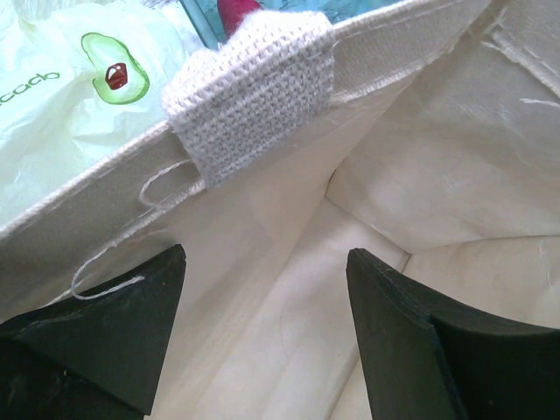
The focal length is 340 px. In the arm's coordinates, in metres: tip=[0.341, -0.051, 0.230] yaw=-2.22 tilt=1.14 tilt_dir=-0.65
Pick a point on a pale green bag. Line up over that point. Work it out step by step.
Pale green bag: pixel (61, 96)
Going straight down, the gripper lands at: (278, 286)
Error right in the image ≈ -0.139 m
Error up in the image ≈ 0.113 m
Image right, in the arm's axes = (cos(yaw), sin(yaw)) = (cos(-2.22), sin(-2.22)) = (-0.605, -0.797)
Image up, in the arm's axes = (-sin(yaw), cos(yaw)) = (0.797, -0.605)
Move = error right × image right + error up × image up = -0.139 × (-0.605, -0.797) + 0.113 × (0.797, -0.605) = (0.174, 0.042) m
Goal = tip + move = (0.341, -0.051) + (0.174, 0.042) = (0.515, -0.009) m
Length of the move = √(0.174² + 0.042²) = 0.179 m
Lined up before the move (within 0.02 m)? 0.179 ≥ 0.02, so no
